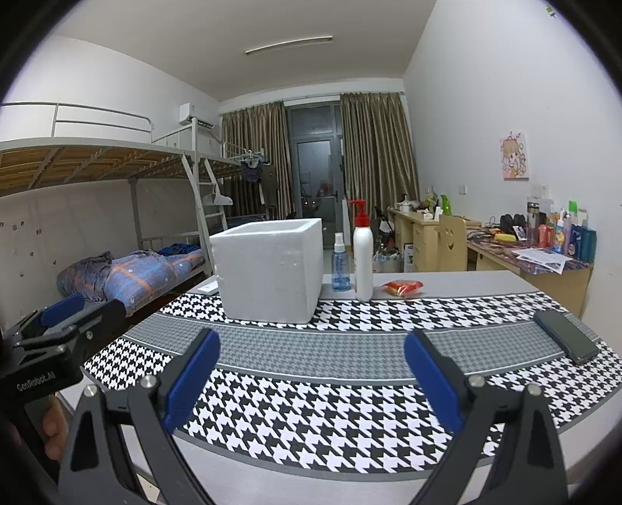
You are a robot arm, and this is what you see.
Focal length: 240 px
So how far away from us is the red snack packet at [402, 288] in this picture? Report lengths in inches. About 18.3 inches from the camera.
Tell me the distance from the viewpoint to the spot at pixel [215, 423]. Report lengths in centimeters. Around 19.7 centimeters.
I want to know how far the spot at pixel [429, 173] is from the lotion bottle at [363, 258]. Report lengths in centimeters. Straight line: 316.4 centimeters.
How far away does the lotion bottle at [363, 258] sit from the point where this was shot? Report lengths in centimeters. Somewhere near 44.7 centimeters.
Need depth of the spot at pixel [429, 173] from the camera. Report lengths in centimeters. 289.0 centimeters from the camera.
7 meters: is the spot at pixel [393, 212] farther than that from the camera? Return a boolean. False
